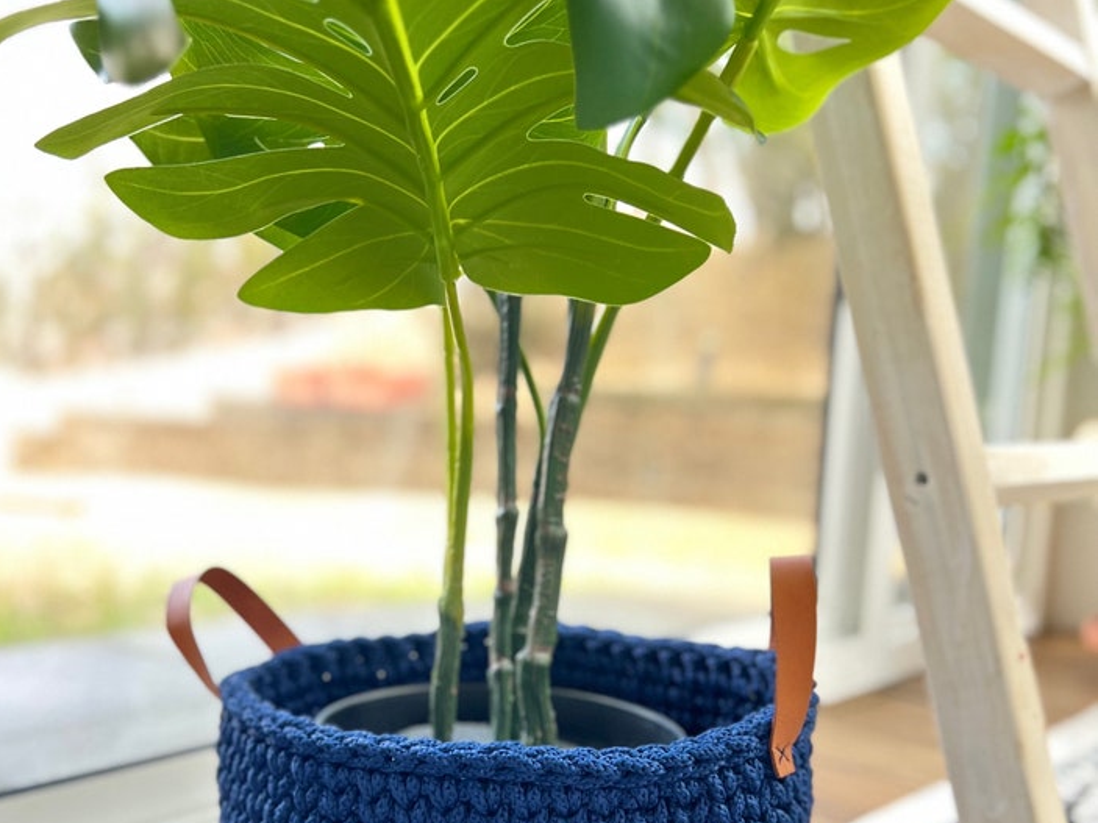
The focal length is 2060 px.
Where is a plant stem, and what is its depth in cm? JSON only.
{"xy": [456, 520], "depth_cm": 96.9}
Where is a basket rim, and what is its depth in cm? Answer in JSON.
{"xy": [494, 756], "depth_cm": 87.2}
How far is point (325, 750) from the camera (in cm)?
89.3
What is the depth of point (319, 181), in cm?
89.8
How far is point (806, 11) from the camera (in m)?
0.939
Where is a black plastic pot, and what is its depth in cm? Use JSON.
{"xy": [474, 717], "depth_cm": 110.0}
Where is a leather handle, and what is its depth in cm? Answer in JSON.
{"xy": [792, 653], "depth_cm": 93.7}
